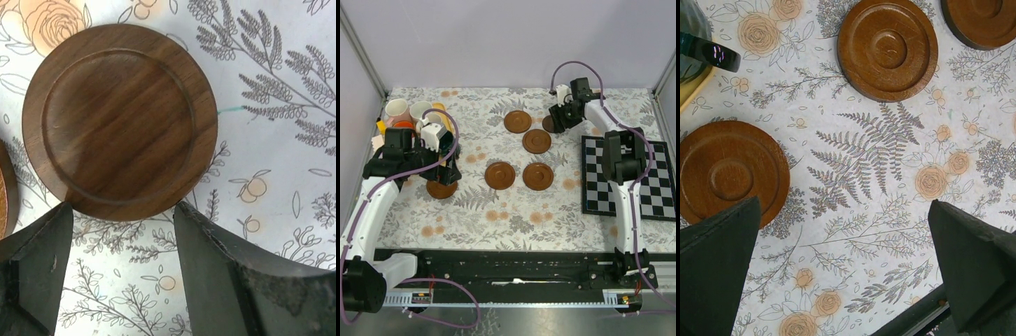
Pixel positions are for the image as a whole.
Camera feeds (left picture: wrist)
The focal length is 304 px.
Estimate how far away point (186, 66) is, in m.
0.127
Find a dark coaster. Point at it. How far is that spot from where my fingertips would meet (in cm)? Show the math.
Where the fingertips would meet: pixel (123, 208), depth ≈ 14.9 cm
Dark coaster: pixel (120, 119), depth ≈ 13.8 cm
Ahead = object depth - fingertip depth = 13.8 - 14.9 = -1.1 cm
Right of the fingertips ≈ -0.1 cm
Down from the fingertips ≈ -4.2 cm
Distance = √(ahead² + right² + down²) = √((-1.1)² + (-0.1)² + (-4.2)²) = 4.3 cm
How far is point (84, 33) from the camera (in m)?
0.128
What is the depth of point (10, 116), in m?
0.147
